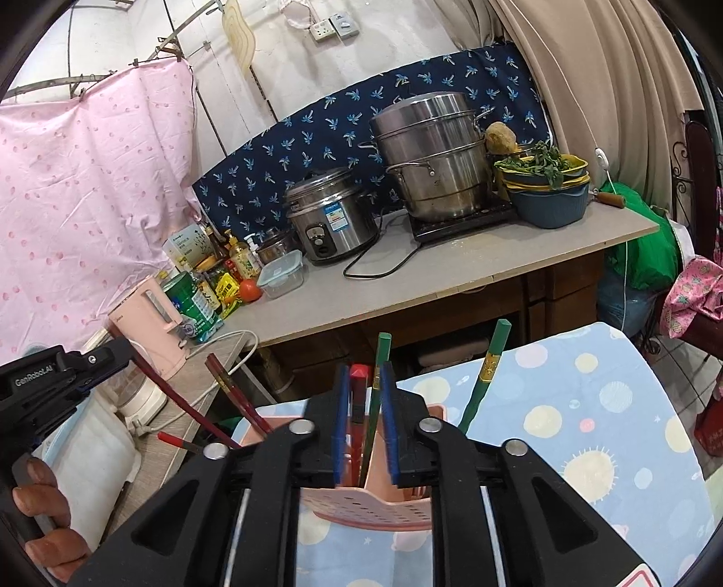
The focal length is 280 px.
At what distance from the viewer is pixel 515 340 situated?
785 millimetres

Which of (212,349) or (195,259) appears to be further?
(195,259)

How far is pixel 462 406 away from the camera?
327 millimetres

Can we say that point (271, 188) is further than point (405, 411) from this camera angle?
Yes

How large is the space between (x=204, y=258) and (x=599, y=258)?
138.8cm

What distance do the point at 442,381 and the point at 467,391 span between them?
44mm

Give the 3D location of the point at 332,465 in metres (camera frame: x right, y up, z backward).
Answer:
(-0.008, -0.043, -0.064)

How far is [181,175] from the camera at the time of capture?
2.981 feet

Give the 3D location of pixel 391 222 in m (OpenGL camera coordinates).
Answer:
(0.103, 0.298, -0.998)

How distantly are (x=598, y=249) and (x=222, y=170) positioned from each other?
1287 mm

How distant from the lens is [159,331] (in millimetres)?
583

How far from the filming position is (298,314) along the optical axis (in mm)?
659

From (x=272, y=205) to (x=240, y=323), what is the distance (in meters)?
0.551

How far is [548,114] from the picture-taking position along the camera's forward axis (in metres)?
0.636

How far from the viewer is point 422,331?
69.7cm

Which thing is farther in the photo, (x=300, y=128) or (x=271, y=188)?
(x=271, y=188)

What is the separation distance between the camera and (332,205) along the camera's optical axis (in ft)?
2.468

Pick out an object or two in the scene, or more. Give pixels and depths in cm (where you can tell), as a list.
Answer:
- perforated pink plastic basket (370, 508): 18.1 cm
- upright red chopstick (358, 389)
- matt grey countertop (406, 288): 56.7 cm
